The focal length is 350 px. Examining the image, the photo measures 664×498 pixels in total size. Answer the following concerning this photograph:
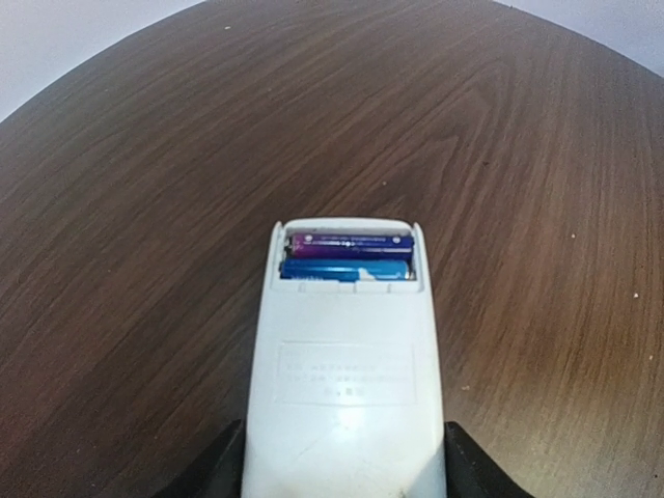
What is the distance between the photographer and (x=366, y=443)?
77 mm

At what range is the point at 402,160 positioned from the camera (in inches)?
6.53

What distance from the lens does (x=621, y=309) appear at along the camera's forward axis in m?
0.118

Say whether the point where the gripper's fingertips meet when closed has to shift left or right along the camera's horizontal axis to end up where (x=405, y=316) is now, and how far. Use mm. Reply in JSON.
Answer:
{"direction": "right", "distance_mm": 17}

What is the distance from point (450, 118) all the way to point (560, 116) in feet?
0.302

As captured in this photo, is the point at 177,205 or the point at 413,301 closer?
the point at 413,301

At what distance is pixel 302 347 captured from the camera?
9.2 cm

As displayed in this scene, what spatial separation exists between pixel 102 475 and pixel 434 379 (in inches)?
4.54

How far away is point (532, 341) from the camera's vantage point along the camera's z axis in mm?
113

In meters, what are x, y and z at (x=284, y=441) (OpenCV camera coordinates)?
(-0.014, 0.045, 0.078)

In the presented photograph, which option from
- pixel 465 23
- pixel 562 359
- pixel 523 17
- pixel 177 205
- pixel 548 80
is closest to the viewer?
pixel 562 359

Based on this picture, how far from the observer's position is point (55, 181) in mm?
170

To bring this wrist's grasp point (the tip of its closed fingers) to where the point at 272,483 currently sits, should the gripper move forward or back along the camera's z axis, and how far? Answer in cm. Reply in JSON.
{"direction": "back", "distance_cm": 2.1}

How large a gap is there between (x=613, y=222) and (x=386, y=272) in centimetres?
13.8

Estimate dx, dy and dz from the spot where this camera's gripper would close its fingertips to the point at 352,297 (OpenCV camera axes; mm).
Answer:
(2, -42, 7)

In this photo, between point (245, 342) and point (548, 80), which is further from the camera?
point (548, 80)

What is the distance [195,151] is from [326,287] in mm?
124

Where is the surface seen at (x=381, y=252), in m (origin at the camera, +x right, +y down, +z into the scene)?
(0.013, -0.002, 0.108)

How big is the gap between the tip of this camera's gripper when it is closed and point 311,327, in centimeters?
3.5

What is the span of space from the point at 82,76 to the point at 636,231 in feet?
1.611

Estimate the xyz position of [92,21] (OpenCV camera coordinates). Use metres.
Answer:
(-0.310, -0.298, 0.290)

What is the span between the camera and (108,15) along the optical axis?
0.992ft

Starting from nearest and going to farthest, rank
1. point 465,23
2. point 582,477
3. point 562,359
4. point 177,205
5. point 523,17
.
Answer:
point 582,477 → point 562,359 → point 177,205 → point 465,23 → point 523,17

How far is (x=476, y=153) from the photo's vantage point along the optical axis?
0.171 meters

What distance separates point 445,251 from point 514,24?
0.378 m

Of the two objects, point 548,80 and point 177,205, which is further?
point 548,80

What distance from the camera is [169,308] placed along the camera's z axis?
0.399ft
